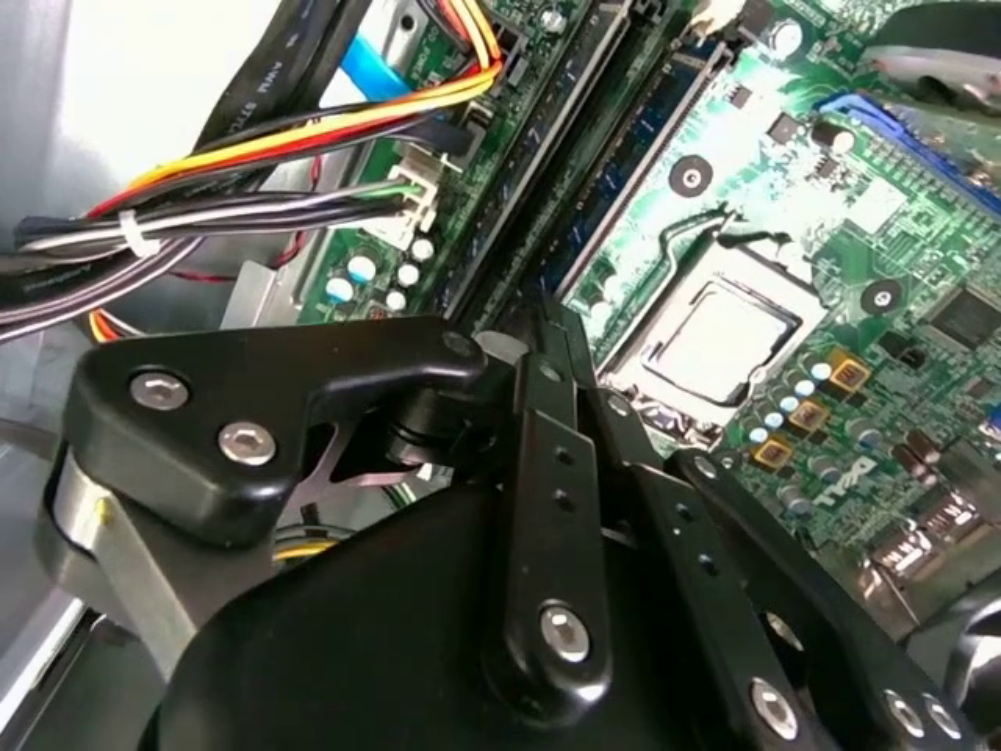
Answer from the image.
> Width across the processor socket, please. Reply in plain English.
The processor socket has a width of 5.5 centimeters.
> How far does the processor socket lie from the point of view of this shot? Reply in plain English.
Relative to the camera, the processor socket sits at a depth of 18.8 centimeters.
